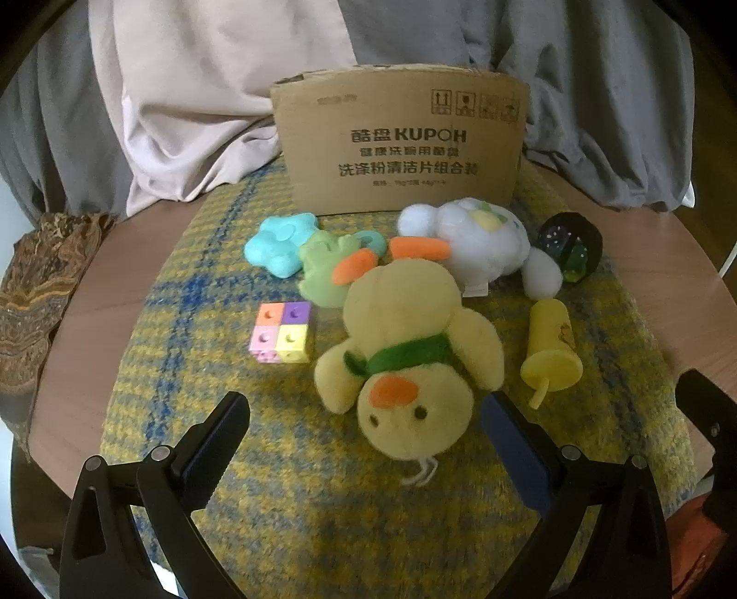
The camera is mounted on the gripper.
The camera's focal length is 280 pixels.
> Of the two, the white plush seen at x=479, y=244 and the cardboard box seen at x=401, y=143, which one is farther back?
Comparing the white plush seen at x=479, y=244 with the cardboard box seen at x=401, y=143, the object at greater depth is the cardboard box.
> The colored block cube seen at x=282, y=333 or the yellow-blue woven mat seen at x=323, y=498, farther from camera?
Given the colored block cube seen at x=282, y=333 and the yellow-blue woven mat seen at x=323, y=498, the farther one from the lens is the colored block cube.
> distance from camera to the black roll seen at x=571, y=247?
The distance between the lens and the black roll seen at x=571, y=247 is 174 millimeters.
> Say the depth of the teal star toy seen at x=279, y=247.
The distance from the camera to the teal star toy seen at x=279, y=247 is 235 millimeters.
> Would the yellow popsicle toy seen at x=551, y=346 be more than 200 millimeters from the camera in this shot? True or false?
False.
